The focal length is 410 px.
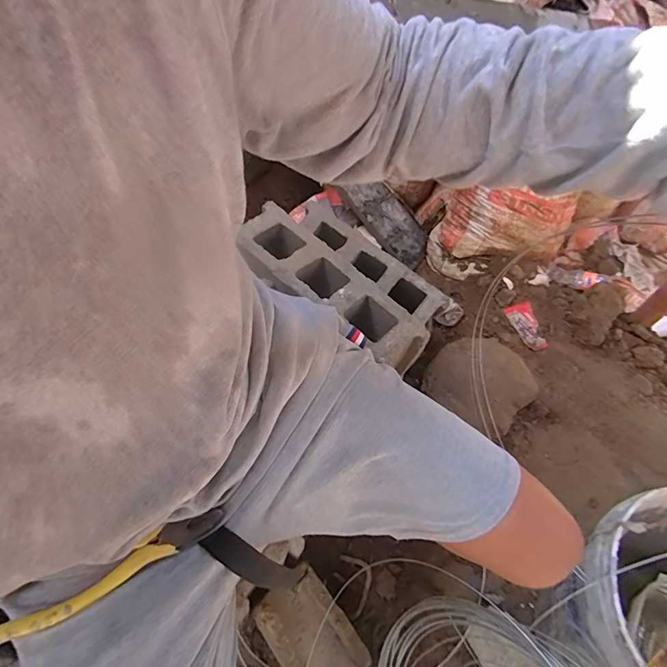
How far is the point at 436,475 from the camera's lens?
0.41 metres

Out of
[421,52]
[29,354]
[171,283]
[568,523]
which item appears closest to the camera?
[29,354]

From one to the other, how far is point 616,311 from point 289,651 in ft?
3.40

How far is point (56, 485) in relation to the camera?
252 millimetres

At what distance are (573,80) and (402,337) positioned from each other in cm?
47.4

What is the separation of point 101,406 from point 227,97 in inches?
7.95

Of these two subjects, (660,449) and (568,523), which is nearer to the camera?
(568,523)

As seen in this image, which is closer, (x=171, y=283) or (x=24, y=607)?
(x=171, y=283)

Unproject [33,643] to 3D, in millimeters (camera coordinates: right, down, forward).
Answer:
(-239, 247, 327)

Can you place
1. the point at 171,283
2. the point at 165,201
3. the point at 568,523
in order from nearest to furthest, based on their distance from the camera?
the point at 165,201 → the point at 171,283 → the point at 568,523

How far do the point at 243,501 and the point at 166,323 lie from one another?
0.634 feet

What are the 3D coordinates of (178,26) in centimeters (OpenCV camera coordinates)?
(-6.6, -13.1, 17.5)

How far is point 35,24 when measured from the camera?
0.14 metres

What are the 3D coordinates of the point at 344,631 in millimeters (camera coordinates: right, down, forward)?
(20, 520, 717)

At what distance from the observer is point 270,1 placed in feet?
0.68

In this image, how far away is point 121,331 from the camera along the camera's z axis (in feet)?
0.81

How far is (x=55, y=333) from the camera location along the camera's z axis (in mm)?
206

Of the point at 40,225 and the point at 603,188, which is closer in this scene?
the point at 40,225

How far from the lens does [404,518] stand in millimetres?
453

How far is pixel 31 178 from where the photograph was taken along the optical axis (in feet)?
0.52

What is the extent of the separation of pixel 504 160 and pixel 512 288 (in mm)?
896

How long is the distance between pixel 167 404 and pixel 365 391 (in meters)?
0.21

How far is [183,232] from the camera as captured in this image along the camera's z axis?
23.9 cm
